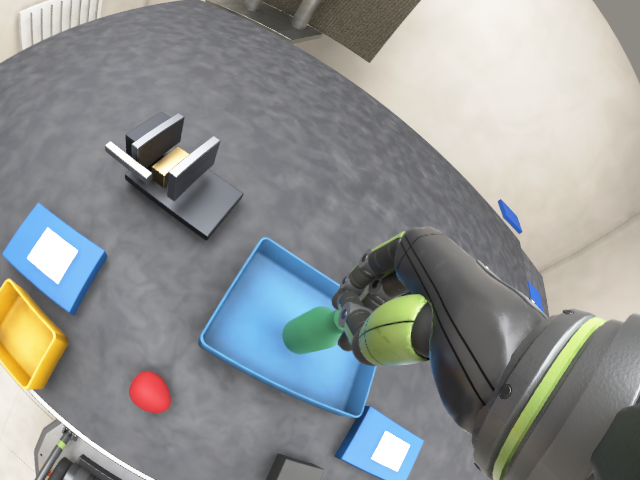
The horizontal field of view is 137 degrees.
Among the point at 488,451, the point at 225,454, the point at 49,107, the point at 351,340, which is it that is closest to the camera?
the point at 488,451

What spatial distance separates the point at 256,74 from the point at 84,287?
0.636 m

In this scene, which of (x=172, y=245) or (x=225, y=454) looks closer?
(x=225, y=454)

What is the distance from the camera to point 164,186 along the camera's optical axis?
1.052ft

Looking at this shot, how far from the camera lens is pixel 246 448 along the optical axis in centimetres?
24.4

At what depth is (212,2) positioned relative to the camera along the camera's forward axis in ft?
2.624

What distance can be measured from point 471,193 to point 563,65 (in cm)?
127.2

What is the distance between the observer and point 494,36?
1021 millimetres

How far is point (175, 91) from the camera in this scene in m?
0.444

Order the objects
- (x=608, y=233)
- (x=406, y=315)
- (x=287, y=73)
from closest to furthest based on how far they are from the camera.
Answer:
1. (x=406, y=315)
2. (x=287, y=73)
3. (x=608, y=233)

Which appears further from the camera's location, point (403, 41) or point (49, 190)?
point (403, 41)

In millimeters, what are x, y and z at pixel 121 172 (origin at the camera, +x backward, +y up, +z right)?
(-320, 102, -301)

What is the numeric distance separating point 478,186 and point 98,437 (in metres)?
2.286

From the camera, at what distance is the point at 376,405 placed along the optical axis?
35.2cm

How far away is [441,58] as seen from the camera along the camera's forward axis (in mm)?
1271

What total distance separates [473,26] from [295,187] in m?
1.602

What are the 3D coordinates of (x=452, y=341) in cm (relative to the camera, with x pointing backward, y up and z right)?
(-7.0, -3.1, 4.0)

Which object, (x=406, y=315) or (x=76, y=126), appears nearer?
(x=406, y=315)

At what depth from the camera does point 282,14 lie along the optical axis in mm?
1049

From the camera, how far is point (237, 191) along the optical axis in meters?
0.383

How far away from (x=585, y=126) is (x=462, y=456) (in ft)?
6.846

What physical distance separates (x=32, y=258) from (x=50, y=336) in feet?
0.315

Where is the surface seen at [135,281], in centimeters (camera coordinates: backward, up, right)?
(-27.4, -5.1, -22.8)
